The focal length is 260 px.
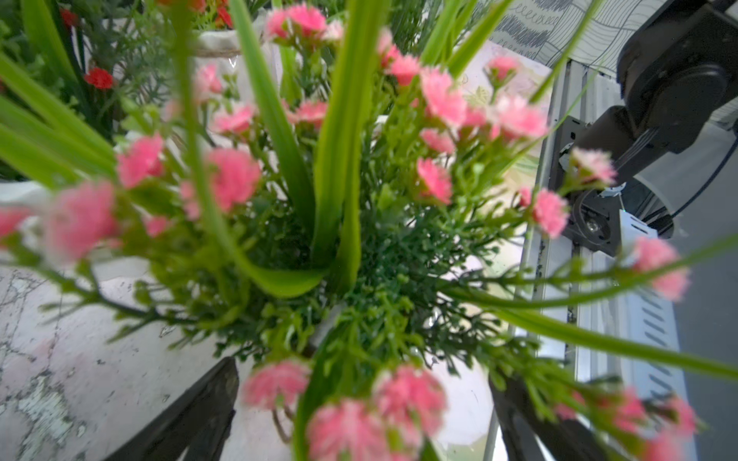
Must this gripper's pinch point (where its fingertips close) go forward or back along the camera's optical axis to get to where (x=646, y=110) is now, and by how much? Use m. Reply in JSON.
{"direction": "forward", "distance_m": 0.099}

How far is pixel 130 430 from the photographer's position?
5.29 inches

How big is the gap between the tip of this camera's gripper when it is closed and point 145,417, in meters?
0.13

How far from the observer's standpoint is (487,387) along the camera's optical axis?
173 mm

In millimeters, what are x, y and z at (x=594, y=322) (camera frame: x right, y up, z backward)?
(183, -73, -205)

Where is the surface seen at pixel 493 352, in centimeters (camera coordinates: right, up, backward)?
(3.8, -3.5, -7.5)

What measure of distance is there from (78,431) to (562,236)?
366 millimetres

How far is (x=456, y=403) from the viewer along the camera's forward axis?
165 millimetres

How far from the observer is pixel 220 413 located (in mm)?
83

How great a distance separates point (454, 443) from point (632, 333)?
0.17 m

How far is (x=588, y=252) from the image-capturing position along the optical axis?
0.794 feet

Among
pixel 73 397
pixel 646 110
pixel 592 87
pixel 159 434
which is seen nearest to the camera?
pixel 159 434

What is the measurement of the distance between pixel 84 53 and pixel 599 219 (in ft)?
1.26

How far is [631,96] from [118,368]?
0.38 m

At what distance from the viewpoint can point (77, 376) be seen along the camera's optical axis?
5.57 inches

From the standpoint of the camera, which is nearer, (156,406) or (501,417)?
(501,417)

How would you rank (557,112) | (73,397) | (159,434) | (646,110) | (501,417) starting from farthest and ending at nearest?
(557,112), (646,110), (73,397), (501,417), (159,434)

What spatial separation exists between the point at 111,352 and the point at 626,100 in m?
0.39

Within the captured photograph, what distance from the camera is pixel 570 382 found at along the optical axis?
6.2 cm

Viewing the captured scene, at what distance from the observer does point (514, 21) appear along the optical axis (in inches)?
18.30

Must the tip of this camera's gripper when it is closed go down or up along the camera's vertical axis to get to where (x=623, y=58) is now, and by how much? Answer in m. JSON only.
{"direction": "up", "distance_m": 0.179}

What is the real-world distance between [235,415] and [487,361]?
0.14 m

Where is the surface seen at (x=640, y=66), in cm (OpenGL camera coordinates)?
(20.5, 11.0, -19.1)

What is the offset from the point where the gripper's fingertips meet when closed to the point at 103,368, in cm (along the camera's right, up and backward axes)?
(-14.7, -2.6, -5.0)

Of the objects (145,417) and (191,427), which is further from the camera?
(145,417)

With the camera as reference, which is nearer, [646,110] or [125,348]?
[125,348]

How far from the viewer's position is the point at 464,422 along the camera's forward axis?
0.528 ft
